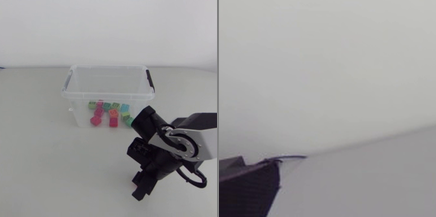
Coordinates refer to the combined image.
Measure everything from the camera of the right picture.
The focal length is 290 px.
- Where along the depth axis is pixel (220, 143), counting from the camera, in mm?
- 937 millimeters
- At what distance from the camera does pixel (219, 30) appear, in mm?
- 848 millimeters
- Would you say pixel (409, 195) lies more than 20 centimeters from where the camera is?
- Yes
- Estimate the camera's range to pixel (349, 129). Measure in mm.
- 822 millimeters
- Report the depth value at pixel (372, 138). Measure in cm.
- 81.3 centimeters
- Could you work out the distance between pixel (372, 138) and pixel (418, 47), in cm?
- 27.9 centimeters
